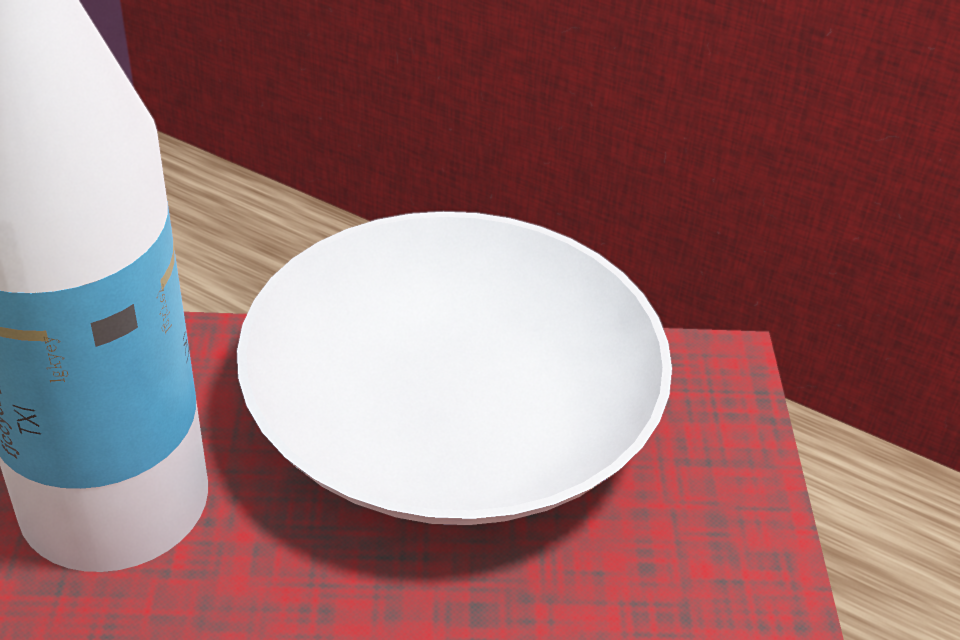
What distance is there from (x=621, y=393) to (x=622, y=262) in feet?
1.697

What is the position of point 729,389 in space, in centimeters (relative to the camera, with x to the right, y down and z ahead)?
(9.0, 2.5, 46.4)

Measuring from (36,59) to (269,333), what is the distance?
164 mm

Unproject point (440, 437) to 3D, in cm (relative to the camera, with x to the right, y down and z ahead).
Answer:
(-1.3, 4.0, 43.5)

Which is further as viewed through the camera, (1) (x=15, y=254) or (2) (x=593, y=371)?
(2) (x=593, y=371)

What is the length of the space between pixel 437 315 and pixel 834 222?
0.436m

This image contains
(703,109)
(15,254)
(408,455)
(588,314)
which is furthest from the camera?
(703,109)

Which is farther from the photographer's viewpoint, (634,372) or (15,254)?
(634,372)

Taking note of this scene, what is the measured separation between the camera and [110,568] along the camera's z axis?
39.3cm

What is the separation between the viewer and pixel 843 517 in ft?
1.394

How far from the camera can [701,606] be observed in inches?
15.57

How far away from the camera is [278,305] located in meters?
0.444

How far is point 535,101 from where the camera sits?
35.45 inches

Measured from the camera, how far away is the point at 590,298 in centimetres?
46.3

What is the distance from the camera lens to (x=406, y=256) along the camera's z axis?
1.559ft

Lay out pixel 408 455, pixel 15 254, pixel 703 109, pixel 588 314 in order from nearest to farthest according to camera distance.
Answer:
pixel 15 254 → pixel 408 455 → pixel 588 314 → pixel 703 109

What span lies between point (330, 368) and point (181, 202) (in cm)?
12.3

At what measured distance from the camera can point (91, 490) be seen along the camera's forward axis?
368 millimetres

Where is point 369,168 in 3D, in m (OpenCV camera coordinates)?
(-0.088, -0.121, 1.029)

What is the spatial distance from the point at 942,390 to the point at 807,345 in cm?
9.4

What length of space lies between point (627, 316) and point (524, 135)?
49.2 centimetres

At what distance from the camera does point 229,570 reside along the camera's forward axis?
39.6 cm

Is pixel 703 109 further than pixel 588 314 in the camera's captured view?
Yes
